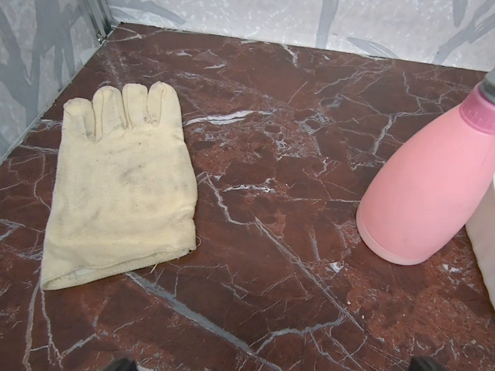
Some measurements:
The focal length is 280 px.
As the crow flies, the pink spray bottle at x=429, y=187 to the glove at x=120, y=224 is 26.9 cm.
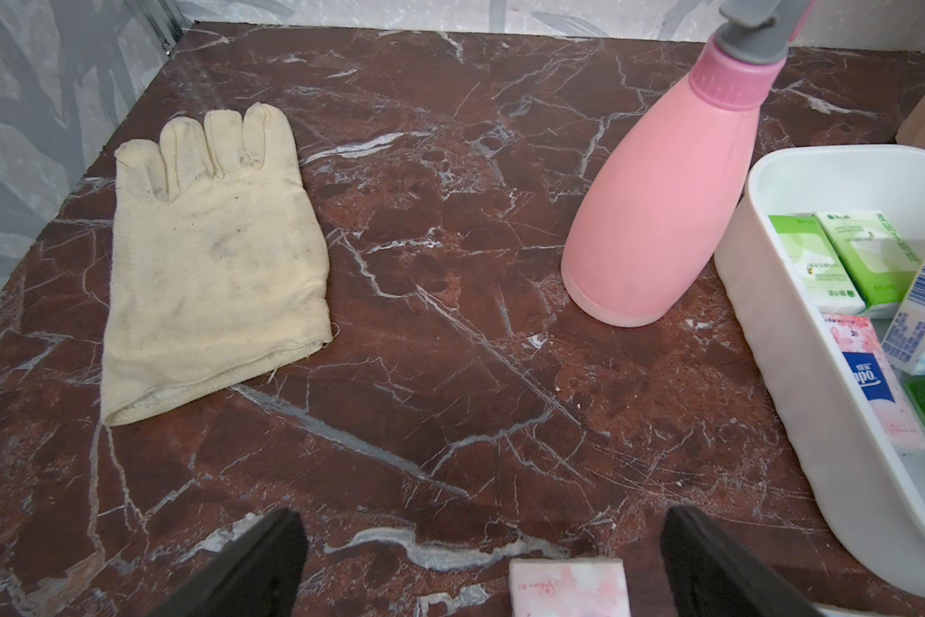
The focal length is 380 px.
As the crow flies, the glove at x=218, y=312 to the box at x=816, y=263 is 39.2 cm.
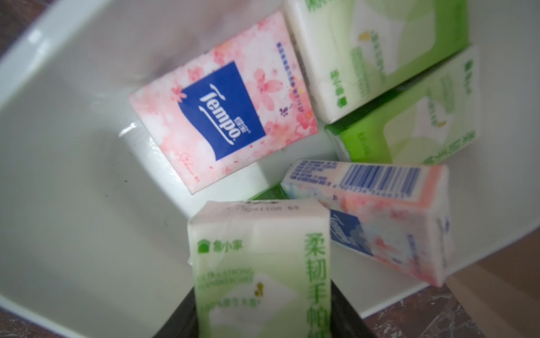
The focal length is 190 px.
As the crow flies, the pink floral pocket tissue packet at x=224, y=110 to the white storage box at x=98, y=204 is 9.5 cm.
